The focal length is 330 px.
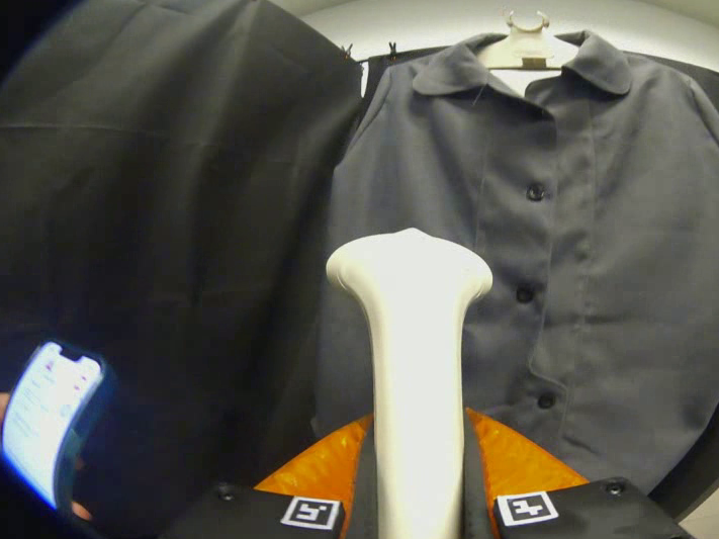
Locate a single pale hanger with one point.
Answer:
(524, 45)

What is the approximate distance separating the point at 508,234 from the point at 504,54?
276mm

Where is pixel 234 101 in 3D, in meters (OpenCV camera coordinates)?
(-0.323, -0.455, 0.661)

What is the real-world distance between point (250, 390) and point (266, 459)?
295 mm

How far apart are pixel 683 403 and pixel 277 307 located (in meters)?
0.89

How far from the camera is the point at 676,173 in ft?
0.60

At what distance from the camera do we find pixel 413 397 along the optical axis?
0.374 feet

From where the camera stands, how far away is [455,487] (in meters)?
0.08

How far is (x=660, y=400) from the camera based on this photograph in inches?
6.91

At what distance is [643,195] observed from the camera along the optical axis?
20.0 centimetres

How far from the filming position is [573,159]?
23.5 cm

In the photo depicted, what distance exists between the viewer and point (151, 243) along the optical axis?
0.57m

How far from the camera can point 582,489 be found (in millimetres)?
53

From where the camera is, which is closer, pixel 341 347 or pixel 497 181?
pixel 497 181

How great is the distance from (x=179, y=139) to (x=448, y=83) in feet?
1.79

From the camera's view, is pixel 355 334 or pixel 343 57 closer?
pixel 355 334

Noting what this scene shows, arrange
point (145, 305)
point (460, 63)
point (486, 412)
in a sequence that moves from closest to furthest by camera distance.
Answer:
point (486, 412)
point (460, 63)
point (145, 305)

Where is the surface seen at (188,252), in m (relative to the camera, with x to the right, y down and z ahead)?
(-0.365, -0.043, 0.636)
